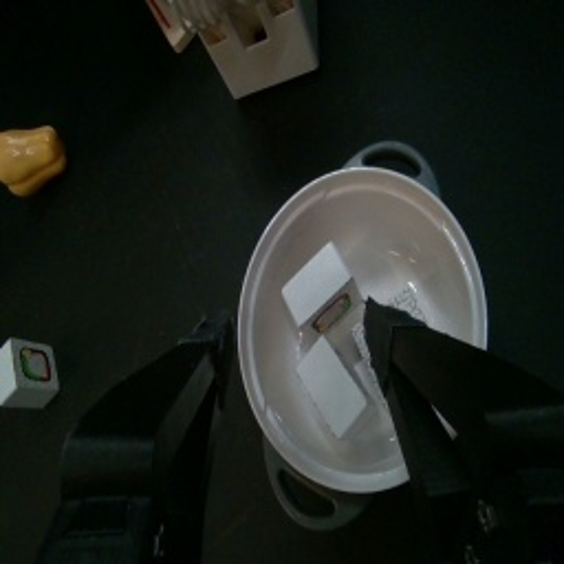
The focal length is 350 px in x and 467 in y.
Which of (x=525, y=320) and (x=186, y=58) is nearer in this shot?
(x=525, y=320)

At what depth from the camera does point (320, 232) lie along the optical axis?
0.712 ft

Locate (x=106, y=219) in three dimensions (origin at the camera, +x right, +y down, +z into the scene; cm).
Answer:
(-17.3, -4.5, 33.6)

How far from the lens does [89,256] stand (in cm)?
33.2

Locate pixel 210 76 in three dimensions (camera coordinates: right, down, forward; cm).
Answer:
(-7.1, -14.8, 33.2)

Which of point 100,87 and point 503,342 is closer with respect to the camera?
point 503,342

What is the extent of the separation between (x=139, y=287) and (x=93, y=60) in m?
0.27

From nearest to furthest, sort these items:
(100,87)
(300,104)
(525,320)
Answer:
(525,320) → (300,104) → (100,87)

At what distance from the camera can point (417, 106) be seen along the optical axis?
0.24 metres

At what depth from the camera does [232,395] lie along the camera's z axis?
241 mm

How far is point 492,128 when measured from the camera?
22.0 cm

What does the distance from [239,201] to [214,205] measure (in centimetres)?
2.3

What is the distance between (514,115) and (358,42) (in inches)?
4.86

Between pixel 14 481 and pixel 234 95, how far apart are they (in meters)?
0.32

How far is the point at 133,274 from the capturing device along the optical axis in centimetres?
30.4

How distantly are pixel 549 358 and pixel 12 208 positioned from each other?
51.9 centimetres

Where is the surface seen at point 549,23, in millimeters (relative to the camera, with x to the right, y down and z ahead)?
(173, -125, 223)

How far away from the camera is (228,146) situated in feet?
0.98

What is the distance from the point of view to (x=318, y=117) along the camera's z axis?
0.27 metres

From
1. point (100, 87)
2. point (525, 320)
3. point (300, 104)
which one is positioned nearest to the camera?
point (525, 320)

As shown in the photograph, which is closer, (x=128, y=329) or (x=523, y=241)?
(x=523, y=241)

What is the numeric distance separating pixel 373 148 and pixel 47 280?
32.6 centimetres

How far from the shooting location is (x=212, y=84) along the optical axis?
1.075ft
